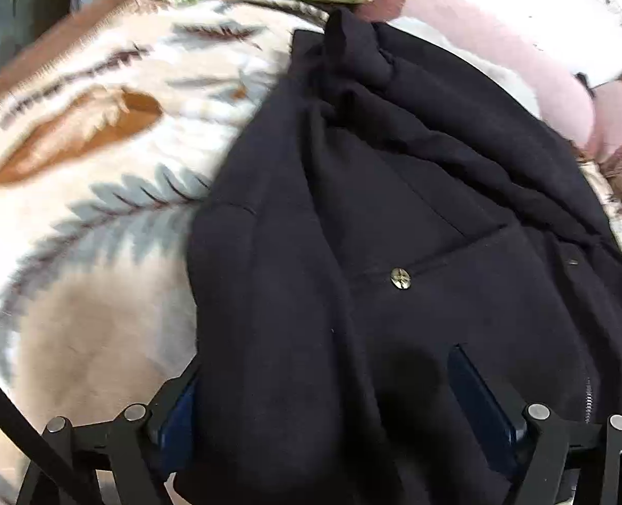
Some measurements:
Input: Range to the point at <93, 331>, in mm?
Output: approx. 124 millimeters
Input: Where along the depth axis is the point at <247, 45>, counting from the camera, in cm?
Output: approx. 36.4 centimeters
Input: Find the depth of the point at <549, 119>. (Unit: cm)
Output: approx. 55.4 centimeters
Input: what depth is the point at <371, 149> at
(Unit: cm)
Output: approx. 20.6 centimeters
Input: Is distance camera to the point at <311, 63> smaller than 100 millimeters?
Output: no
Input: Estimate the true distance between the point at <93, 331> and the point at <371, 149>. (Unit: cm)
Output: approx. 20.2 centimeters
